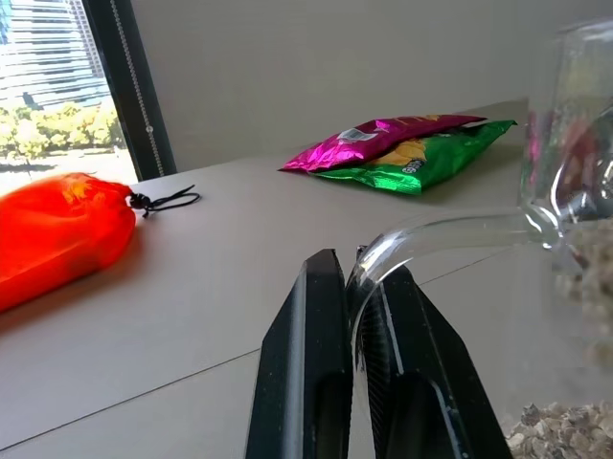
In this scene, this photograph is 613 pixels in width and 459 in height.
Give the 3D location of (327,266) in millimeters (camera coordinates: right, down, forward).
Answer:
(5, 7, 79)

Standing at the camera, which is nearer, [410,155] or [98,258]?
[98,258]

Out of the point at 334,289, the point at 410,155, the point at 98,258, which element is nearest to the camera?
the point at 334,289

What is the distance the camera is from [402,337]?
64 mm

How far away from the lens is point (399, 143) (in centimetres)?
39.3

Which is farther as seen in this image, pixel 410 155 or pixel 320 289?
pixel 410 155

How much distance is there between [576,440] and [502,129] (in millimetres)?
370

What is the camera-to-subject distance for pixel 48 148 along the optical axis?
3.479 ft

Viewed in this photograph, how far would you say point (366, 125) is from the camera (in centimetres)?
42.3

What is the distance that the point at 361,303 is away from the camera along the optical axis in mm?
77

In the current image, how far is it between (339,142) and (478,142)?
0.146m

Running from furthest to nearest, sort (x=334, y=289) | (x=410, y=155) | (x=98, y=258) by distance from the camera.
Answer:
(x=410, y=155)
(x=98, y=258)
(x=334, y=289)

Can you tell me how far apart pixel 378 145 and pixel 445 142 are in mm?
67

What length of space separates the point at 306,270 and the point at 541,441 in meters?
0.101

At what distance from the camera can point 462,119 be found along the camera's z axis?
0.440 m

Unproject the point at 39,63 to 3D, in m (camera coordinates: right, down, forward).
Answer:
(-0.692, -0.440, 0.985)

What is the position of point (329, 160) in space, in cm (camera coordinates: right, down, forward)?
(2.7, -7.7, 41.1)

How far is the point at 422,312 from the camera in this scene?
0.069m

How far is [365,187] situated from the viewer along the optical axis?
0.356 metres

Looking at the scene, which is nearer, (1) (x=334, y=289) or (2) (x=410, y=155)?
(1) (x=334, y=289)

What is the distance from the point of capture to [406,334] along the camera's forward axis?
6.5cm

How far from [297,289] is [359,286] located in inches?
0.54

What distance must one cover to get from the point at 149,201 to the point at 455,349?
0.384m
